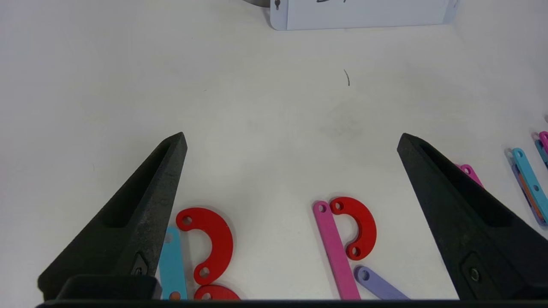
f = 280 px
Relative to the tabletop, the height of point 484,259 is 22.3 centimetres.
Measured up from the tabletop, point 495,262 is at 22.7 centimetres.
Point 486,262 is 22.4 centimetres above the tabletop.
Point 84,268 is 21.3 centimetres above the tabletop.
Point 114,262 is 21.3 centimetres above the tabletop.
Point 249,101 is 0.0 centimetres above the tabletop.
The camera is 28.7 centimetres above the tabletop.
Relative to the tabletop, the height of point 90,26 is 0.0 centimetres.
